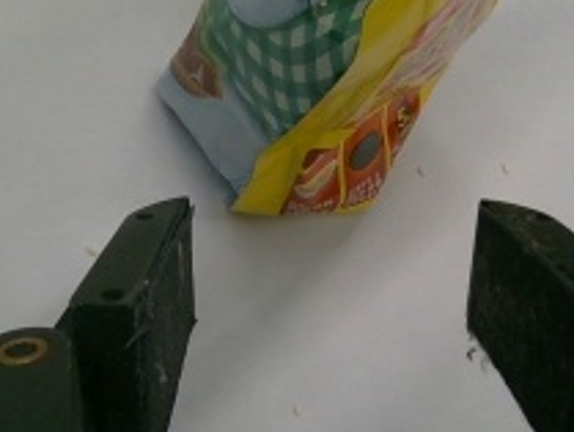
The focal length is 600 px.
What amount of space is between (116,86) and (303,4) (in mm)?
86

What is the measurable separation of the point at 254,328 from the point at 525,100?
0.464ft

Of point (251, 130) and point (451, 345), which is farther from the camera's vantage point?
point (451, 345)

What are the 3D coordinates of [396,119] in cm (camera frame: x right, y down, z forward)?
(3.0, -2.6, 16.6)

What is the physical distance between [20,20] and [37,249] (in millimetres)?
75

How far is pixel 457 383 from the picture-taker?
0.553 feet

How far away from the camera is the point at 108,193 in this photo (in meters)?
0.163

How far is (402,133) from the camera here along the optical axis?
0.170m

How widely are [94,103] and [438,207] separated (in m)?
0.111

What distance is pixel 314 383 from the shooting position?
157 mm

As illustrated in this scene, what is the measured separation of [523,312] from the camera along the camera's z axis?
8.8 cm

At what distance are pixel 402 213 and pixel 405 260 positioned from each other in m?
0.016

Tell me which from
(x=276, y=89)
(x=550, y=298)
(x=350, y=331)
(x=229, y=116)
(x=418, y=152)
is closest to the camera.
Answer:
(x=550, y=298)

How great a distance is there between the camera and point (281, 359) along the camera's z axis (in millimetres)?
157

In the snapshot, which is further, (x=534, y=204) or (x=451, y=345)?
(x=534, y=204)

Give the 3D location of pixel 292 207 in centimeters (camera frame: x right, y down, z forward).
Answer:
(0.1, -0.2, 15.8)

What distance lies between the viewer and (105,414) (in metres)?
0.075

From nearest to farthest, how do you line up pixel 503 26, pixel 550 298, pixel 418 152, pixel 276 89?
pixel 550 298 → pixel 276 89 → pixel 418 152 → pixel 503 26

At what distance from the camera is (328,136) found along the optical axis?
13.0cm

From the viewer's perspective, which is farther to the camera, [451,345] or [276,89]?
[451,345]

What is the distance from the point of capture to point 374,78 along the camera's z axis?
0.339 feet

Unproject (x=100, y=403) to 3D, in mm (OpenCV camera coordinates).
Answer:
(-24, 24, 75)
